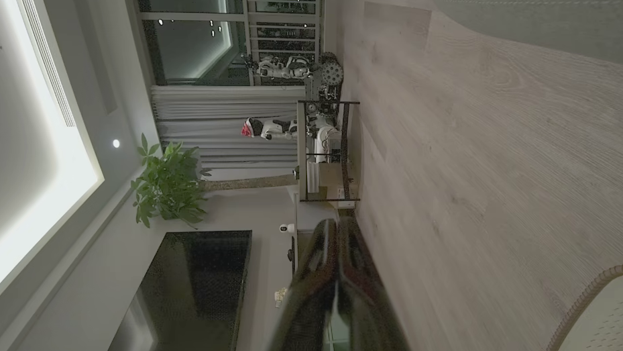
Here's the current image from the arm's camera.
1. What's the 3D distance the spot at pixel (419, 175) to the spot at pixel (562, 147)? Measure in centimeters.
74.5 centimeters.
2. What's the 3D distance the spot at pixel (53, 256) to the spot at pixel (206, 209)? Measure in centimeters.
127.8 centimeters.
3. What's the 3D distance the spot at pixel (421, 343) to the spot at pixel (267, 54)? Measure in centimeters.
351.4 centimeters.
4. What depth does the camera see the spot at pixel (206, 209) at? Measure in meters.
3.510 meters.
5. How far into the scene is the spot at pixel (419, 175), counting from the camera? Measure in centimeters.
133.2 centimeters.
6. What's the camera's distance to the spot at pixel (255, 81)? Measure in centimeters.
412.1 centimeters.
